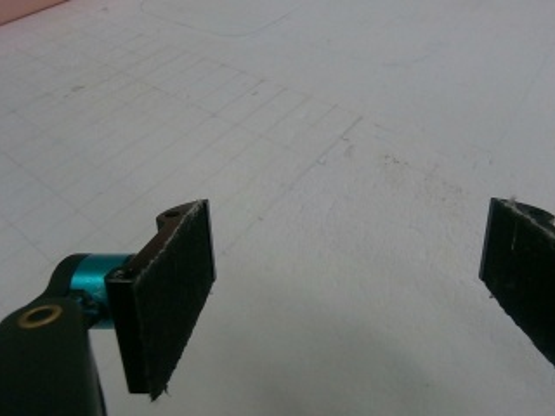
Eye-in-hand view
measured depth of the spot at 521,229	0.078 meters
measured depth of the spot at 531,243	0.075 meters
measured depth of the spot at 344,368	0.131 meters
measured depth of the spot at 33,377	0.051 meters
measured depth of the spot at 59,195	0.205 meters
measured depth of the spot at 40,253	0.180 meters
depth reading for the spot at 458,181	0.183 meters
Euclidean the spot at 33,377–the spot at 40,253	0.150 meters
